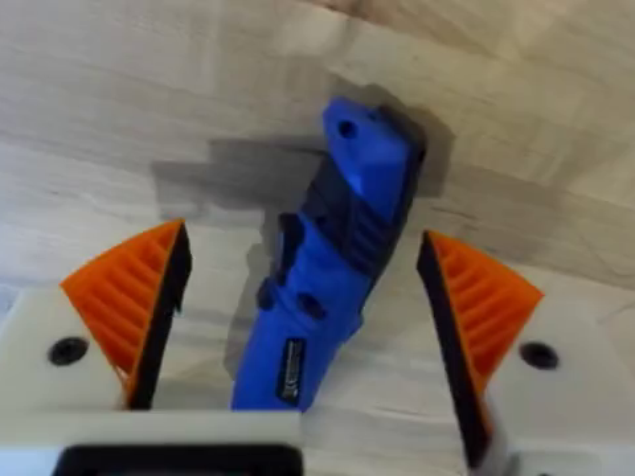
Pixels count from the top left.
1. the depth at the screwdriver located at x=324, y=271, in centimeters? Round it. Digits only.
22
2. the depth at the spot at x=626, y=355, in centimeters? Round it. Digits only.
31
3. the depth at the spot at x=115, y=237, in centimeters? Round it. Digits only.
25
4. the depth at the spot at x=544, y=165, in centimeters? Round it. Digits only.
24
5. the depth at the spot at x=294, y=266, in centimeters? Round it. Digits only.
22
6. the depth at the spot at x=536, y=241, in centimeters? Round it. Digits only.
26
